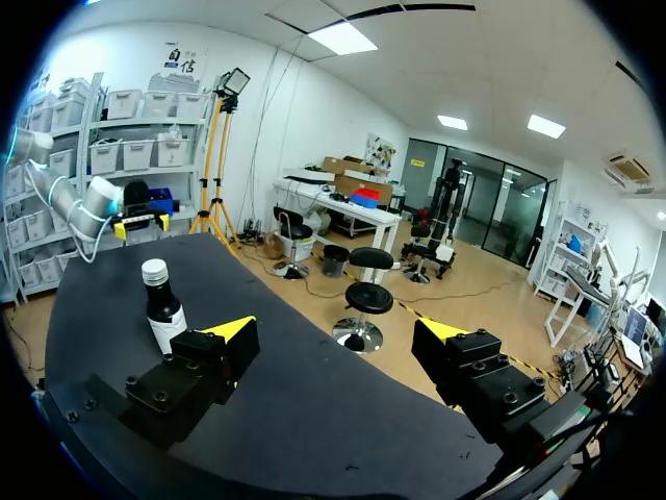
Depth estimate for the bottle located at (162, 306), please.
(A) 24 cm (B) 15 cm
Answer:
(A)
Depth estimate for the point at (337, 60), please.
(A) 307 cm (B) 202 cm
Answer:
(B)
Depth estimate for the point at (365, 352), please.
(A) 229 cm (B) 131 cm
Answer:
(B)
